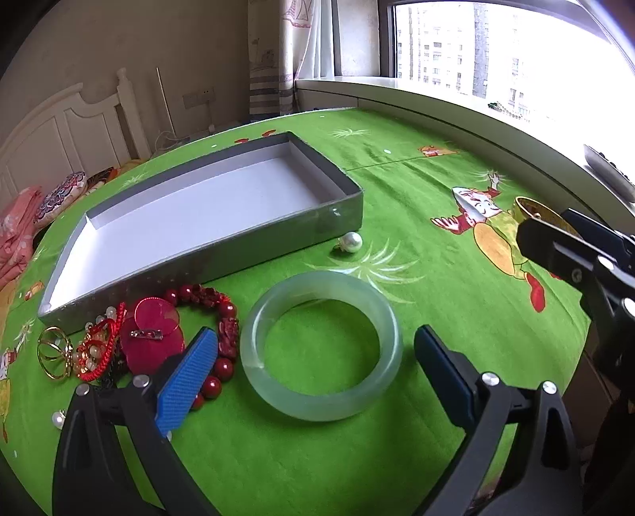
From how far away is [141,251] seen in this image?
0.184 meters

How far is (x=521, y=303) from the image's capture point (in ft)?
0.404

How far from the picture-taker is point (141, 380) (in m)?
0.063

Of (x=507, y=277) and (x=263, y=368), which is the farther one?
(x=507, y=277)

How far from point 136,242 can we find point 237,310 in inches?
5.89

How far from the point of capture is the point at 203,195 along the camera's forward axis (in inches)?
9.29

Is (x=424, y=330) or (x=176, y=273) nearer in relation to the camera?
(x=424, y=330)

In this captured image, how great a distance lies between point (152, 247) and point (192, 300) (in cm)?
8.9

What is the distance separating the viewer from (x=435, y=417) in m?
0.089

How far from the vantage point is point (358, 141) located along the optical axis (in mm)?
315

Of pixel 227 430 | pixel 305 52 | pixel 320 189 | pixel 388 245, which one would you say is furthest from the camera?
pixel 305 52

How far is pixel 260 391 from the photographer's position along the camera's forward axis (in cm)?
9.3

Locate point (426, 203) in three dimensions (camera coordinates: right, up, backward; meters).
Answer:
(0.099, 0.052, -0.200)

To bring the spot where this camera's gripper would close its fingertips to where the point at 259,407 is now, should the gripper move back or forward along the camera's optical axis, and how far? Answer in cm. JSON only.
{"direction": "back", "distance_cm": 2.9}

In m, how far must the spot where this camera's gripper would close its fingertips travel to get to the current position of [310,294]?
0.017

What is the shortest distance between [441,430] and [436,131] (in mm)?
438

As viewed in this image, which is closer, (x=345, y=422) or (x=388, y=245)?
(x=345, y=422)

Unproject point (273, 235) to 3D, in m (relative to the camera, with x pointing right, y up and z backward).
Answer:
(-0.027, 0.016, -0.151)

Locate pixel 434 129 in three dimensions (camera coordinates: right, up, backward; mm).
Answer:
(211, 237, -355)

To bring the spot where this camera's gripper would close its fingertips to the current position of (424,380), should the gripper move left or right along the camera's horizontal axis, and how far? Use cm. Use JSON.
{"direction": "right", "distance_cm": 5.4}

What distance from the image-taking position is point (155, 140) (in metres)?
1.005

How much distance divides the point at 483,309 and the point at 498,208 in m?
0.135

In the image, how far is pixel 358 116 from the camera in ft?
1.415

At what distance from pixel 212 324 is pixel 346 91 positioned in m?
0.646

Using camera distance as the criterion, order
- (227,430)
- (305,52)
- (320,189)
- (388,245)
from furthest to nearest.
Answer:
(305,52), (320,189), (388,245), (227,430)

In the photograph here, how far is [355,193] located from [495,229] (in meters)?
0.133

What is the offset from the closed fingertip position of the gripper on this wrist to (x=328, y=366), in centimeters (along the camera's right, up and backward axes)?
(0.6, -1.8, 1.6)
